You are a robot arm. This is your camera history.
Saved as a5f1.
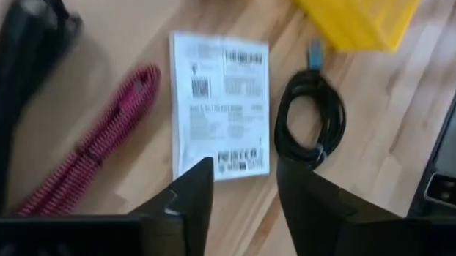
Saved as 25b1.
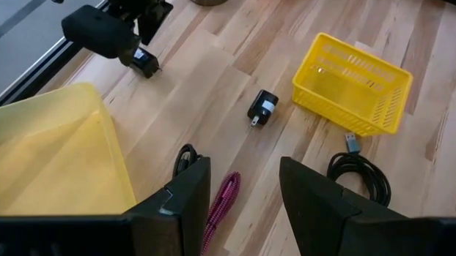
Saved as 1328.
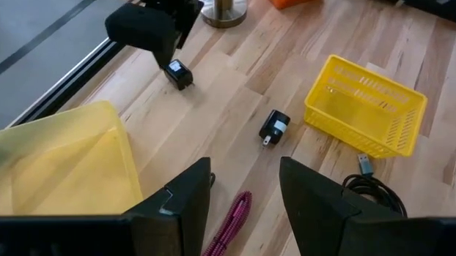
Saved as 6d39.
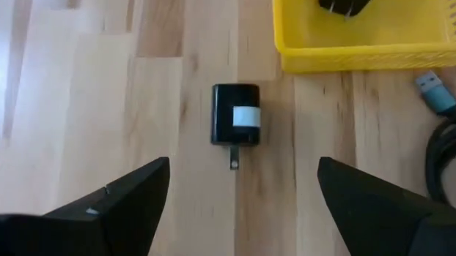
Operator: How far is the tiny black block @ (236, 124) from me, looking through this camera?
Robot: ~0.151 metres
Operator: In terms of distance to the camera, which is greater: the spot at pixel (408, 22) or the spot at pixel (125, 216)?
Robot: The spot at pixel (408, 22)
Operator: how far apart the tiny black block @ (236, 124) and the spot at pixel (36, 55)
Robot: ~0.185 metres
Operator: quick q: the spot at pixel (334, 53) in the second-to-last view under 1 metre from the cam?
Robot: Yes
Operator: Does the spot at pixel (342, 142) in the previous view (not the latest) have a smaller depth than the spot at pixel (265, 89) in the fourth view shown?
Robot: No
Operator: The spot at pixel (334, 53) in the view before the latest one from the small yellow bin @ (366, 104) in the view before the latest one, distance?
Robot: ~0.124 metres
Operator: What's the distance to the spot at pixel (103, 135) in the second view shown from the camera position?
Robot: ~0.351 metres
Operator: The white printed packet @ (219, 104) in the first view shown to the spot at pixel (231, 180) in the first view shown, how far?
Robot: ~0.071 metres
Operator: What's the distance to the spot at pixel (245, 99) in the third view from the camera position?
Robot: ~0.411 metres
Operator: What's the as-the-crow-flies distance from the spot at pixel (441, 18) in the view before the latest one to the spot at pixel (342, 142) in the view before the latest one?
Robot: ~0.413 metres
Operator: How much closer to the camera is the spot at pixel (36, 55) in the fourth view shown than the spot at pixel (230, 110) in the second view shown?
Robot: 0.180 metres
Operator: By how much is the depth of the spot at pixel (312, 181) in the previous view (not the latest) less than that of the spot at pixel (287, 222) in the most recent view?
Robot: 0.091 metres
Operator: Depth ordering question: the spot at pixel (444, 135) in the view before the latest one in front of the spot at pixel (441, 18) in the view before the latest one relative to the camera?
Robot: Yes
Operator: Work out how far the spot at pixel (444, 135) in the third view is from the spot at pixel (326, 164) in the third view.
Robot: ~0.217 metres
